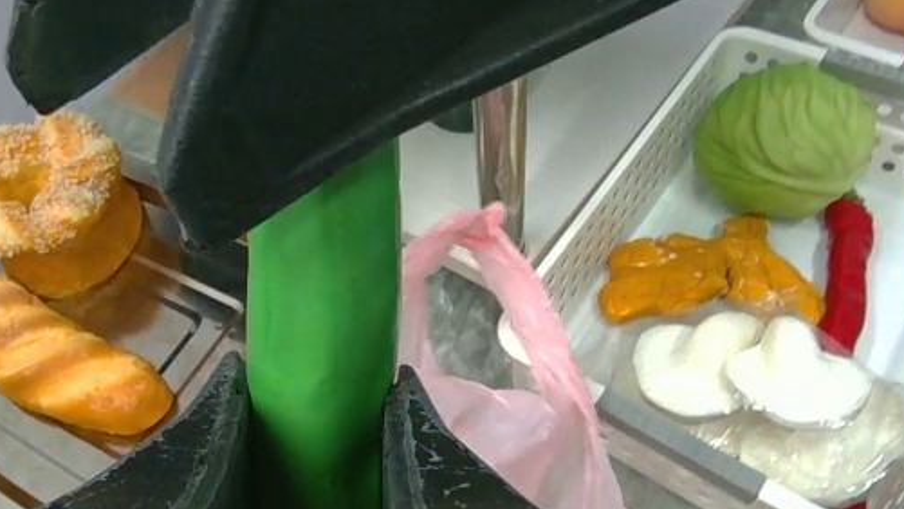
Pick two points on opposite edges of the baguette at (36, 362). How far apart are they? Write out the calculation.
Real size ≈ 6.2 cm
Edges: (13, 402), (63, 318)
Size in the image = √((63 − 13)² + (402 − 318)²) = 98 px
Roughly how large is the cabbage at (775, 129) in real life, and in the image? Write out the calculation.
Real size ≈ 9.3 cm
Edges: (732, 86), (841, 195)
Size in the image = √((841 − 732)² + (195 − 86)²) = 154 px
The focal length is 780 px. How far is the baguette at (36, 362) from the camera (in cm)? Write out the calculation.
Depth = focal length × real size / size in the image = 780 × 6.2 / 98 = 49.3 cm
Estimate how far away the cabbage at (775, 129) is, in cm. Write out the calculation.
Depth = focal length × real size / size in the image = 780 × 9.3 / 154 = 47.1 cm
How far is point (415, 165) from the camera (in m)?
0.507
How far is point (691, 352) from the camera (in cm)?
40.9
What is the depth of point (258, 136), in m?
0.089
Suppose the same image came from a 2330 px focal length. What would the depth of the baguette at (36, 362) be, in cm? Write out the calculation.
Depth = focal length × real size / size in the image = 2330 × 6.2 / 98 = 147.4 cm
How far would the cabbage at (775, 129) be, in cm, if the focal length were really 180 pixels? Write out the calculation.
Depth = focal length × real size / size in the image = 180 × 9.3 / 154 = 10.9 cm
